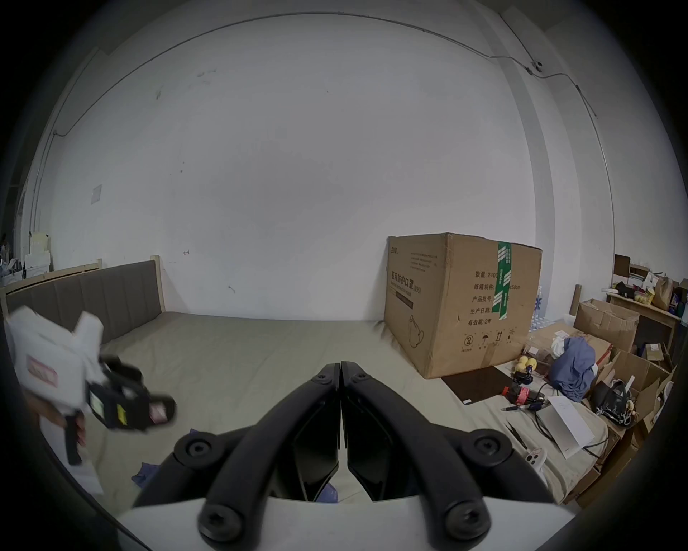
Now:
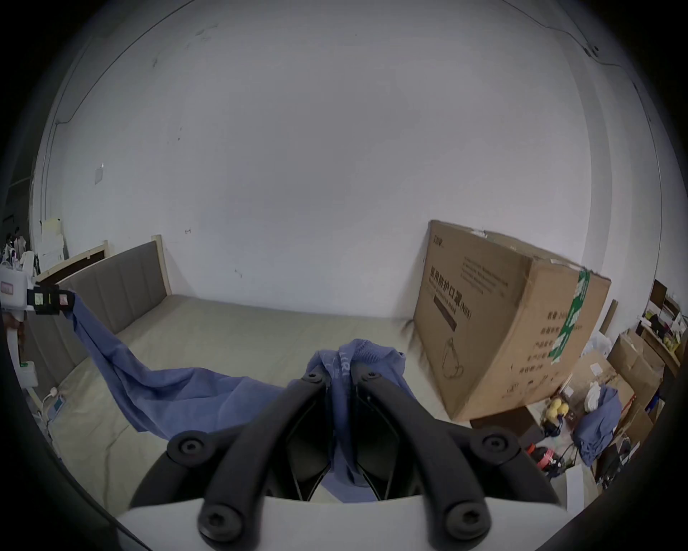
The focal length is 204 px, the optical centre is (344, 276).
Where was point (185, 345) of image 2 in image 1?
[186, 344]
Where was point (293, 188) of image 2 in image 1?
[279, 216]
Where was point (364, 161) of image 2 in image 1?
[334, 195]
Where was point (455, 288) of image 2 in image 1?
[408, 277]
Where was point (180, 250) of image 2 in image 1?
[177, 270]
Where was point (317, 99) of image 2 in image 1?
[297, 147]
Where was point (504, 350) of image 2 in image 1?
[445, 302]
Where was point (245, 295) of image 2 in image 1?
[237, 309]
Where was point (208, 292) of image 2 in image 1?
[201, 308]
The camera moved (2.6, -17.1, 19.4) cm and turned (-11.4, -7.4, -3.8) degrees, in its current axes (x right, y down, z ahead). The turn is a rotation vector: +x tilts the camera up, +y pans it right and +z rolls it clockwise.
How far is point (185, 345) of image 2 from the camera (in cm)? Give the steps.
In image 1: (186, 344)
Lens distortion: too large to triangulate
Estimated depth ≈ 63.7 cm
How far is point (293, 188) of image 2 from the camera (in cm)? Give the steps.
In image 1: (279, 216)
Lens distortion: too large to triangulate
Estimated depth ≈ 81.9 cm
